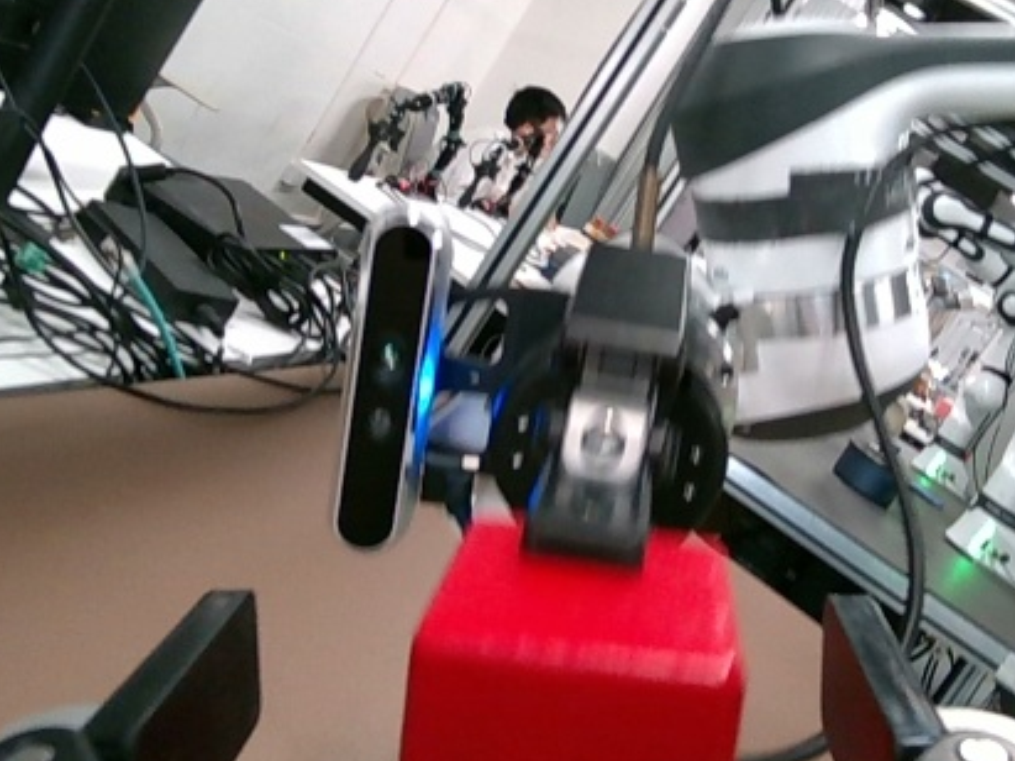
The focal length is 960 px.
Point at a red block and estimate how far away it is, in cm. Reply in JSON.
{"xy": [579, 690], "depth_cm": 20.9}
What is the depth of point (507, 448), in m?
0.320
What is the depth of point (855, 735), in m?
0.130
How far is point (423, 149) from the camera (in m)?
2.513
